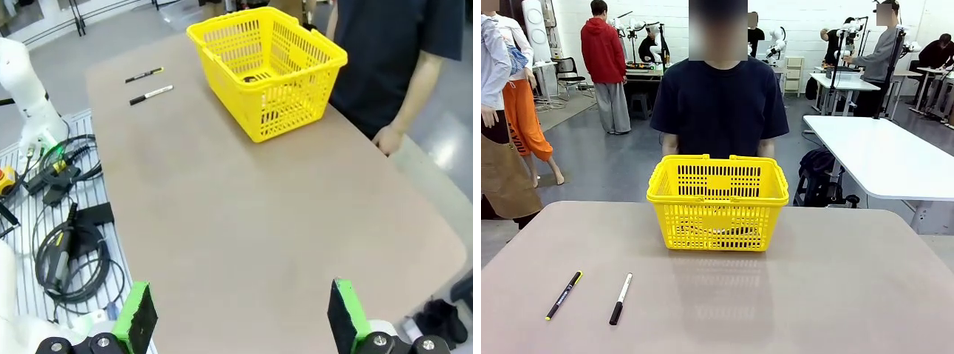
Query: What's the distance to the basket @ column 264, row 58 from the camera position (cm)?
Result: 91.2
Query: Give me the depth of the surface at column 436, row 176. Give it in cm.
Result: 174.7
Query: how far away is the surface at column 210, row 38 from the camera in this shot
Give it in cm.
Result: 81.8
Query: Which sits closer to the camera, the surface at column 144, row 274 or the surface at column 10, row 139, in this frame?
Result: surface at column 144, row 274
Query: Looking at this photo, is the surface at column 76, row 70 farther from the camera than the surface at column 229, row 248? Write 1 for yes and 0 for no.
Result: 1
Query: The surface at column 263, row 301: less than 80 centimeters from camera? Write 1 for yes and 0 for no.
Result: 1
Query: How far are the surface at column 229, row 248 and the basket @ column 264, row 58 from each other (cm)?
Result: 59.0
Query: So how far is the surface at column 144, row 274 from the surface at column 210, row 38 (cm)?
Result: 61.4
